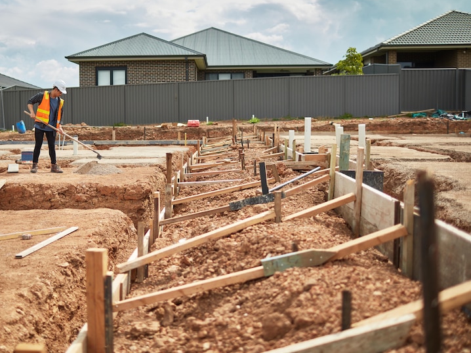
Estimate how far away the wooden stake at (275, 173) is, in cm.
766.0
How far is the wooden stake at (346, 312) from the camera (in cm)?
268.2
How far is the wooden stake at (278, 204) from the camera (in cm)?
518.4
